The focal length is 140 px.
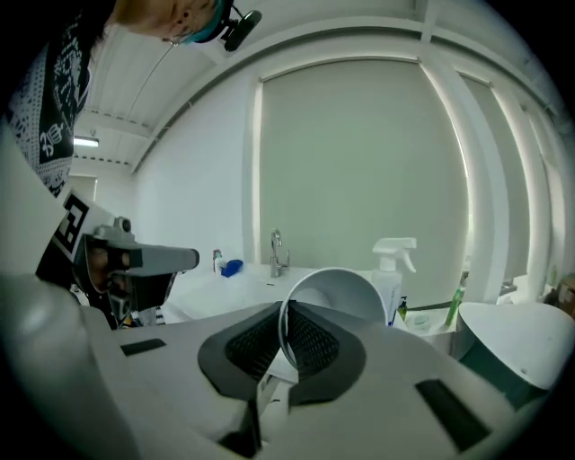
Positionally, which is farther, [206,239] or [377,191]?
[206,239]

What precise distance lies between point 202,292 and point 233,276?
0.225 meters

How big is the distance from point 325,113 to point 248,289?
1.252 meters

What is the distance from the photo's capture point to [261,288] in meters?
0.616

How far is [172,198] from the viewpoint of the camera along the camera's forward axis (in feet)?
3.901

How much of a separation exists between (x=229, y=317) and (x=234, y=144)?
1.120m

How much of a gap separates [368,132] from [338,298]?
105.1 cm

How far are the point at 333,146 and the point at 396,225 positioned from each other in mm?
642

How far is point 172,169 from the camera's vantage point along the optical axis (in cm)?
119.1

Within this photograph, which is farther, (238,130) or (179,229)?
(179,229)

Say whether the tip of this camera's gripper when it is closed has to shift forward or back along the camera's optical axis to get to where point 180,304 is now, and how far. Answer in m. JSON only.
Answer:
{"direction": "forward", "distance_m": 0.267}

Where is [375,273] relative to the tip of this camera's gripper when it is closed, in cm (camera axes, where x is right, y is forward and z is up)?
(17.5, 12.5, -2.3)

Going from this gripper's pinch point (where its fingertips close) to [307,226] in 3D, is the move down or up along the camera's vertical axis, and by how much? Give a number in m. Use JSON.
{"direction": "up", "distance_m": 0.105}

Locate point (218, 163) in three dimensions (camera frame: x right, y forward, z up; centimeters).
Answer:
(-54.8, 89.9, 55.5)

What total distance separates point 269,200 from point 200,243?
68.0 centimetres

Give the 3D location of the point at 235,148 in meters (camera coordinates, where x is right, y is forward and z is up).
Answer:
(-0.389, 0.838, 0.623)

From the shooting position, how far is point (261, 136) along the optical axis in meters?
0.951

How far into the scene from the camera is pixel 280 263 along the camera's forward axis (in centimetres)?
68.5

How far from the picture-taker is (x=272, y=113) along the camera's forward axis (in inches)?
35.73

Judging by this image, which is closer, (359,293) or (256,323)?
(256,323)

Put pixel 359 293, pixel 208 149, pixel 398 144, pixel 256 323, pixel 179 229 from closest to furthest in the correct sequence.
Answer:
pixel 256 323 → pixel 359 293 → pixel 398 144 → pixel 208 149 → pixel 179 229

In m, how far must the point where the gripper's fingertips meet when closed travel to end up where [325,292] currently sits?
0.050

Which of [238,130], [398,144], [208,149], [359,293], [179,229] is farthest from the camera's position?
[179,229]

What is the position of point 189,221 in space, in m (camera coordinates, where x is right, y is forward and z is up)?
(-0.915, 1.057, 0.122)

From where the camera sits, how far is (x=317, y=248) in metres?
0.856

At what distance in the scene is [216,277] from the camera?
2.384 feet

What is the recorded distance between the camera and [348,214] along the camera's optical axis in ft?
2.577
